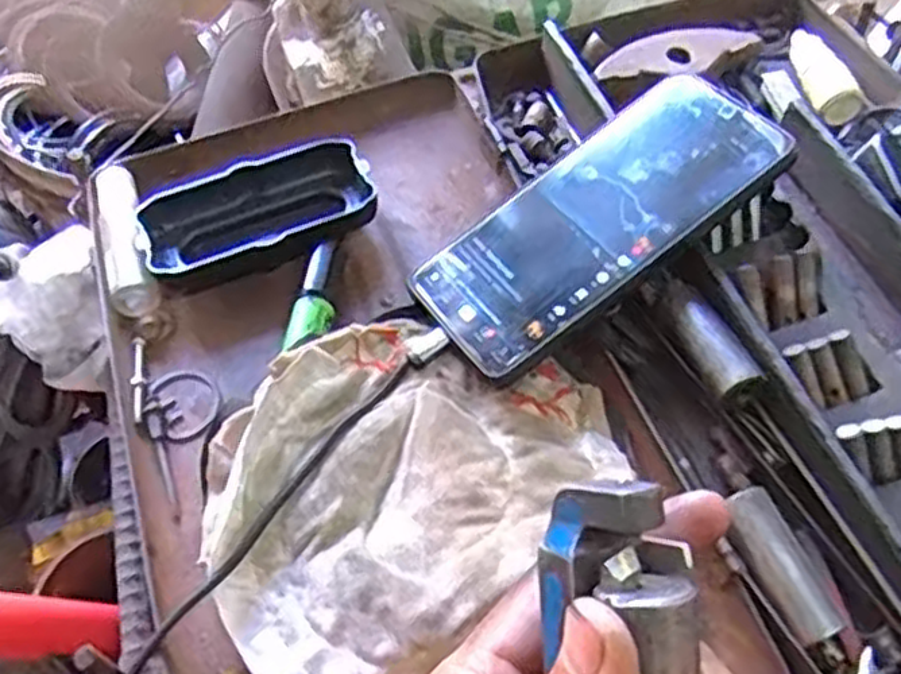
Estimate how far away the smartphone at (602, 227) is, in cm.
39.3
